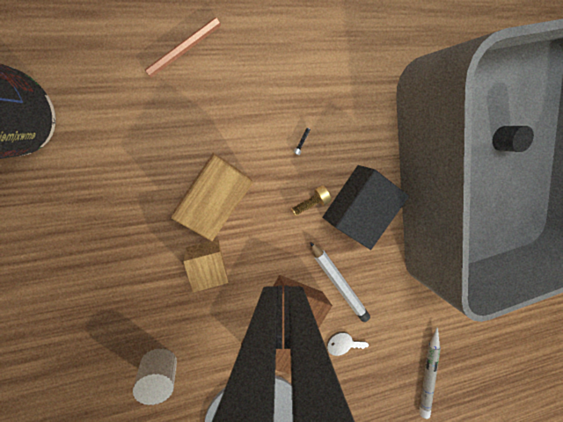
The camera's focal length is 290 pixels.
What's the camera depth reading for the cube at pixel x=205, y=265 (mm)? about 211 mm
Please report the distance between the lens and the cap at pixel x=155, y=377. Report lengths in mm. about 224 mm
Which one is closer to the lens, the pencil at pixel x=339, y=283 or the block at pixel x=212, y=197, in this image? the block
